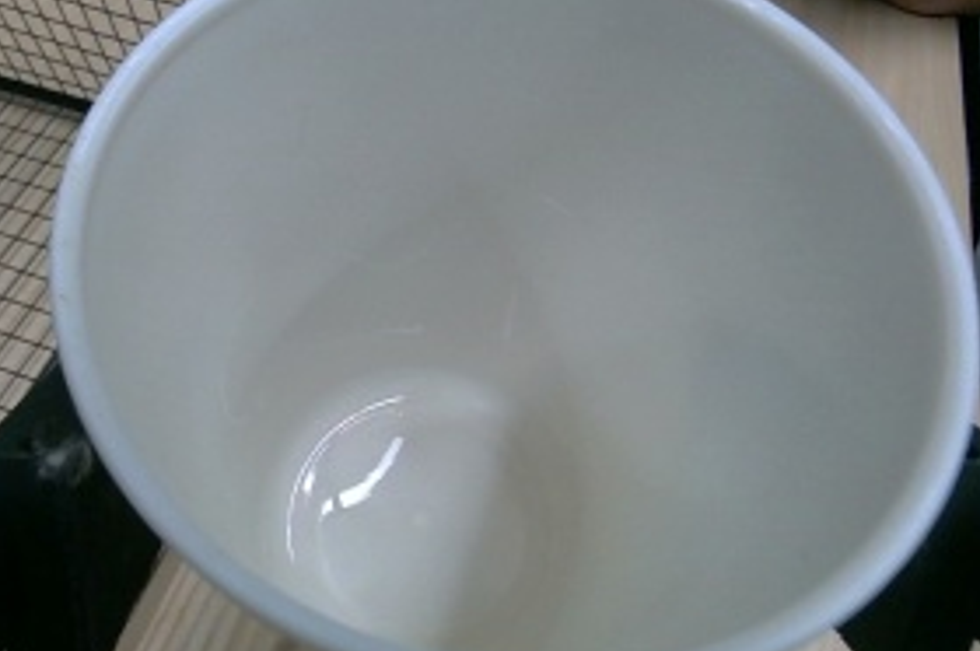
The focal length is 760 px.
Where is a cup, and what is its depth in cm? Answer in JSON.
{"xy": [519, 302], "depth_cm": 10.7}
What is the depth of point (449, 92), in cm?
7.8
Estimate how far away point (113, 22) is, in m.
0.39
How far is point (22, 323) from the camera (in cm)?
29.1
